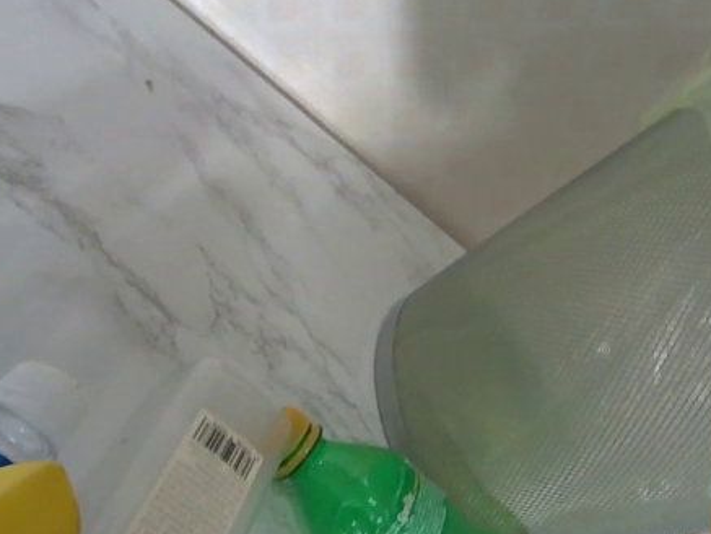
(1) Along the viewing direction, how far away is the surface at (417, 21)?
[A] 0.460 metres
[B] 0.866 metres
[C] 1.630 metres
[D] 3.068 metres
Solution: A
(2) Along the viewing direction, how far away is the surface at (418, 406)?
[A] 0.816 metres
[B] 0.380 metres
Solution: B
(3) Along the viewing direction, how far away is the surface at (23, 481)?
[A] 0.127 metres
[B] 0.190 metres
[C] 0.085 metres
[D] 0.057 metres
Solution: C
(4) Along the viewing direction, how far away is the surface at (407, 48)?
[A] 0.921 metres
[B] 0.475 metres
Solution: B
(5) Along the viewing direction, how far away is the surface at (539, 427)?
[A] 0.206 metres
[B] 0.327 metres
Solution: B
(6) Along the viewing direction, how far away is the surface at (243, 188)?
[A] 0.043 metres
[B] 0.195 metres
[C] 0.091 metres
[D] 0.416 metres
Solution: D
